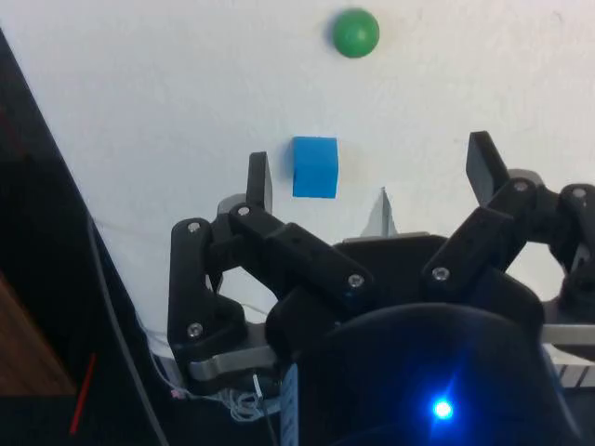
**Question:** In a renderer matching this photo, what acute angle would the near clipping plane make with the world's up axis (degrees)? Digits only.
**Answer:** 45

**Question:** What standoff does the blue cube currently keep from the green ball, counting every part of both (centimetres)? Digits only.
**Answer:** 11.7

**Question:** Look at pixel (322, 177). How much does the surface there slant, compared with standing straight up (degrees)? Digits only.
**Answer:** 89

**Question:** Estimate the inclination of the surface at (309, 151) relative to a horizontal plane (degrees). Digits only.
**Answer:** 89

